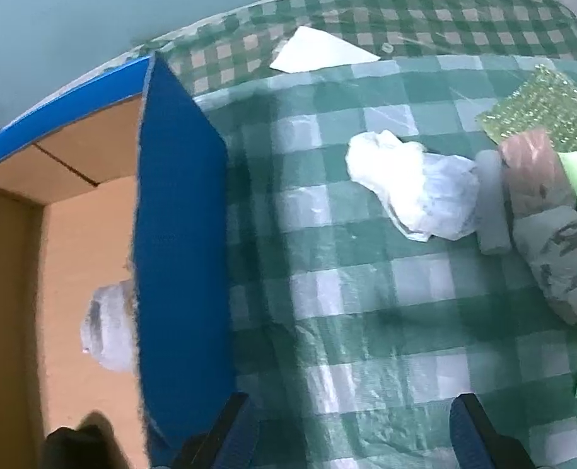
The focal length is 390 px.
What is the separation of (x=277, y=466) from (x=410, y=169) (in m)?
0.195

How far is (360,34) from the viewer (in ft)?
2.284

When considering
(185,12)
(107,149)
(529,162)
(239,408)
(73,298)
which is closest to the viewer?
(239,408)

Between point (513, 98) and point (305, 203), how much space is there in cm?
17.3

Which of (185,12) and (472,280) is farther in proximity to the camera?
(185,12)

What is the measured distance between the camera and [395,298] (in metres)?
0.226

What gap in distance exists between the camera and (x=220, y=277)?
0.240 meters

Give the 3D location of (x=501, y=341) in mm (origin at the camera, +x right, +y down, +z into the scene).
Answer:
(128, 63, 202)

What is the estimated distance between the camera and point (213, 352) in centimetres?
20.7

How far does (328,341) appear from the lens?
227mm

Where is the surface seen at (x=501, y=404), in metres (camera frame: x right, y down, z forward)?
(0.127, 0.100, 0.190)

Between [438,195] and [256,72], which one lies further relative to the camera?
[256,72]

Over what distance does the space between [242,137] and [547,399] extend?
27.9 centimetres

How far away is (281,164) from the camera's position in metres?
0.271

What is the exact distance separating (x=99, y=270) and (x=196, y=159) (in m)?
0.133

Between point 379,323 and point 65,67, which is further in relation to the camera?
point 65,67

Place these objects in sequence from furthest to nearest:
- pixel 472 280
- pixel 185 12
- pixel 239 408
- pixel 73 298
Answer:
pixel 185 12 → pixel 73 298 → pixel 472 280 → pixel 239 408

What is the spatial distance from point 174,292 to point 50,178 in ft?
0.659

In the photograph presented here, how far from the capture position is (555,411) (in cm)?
17.9

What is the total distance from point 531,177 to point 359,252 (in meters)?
0.116

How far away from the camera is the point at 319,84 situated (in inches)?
11.29

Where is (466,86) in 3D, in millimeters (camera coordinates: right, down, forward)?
(131, -120, 261)

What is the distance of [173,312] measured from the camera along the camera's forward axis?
169 millimetres
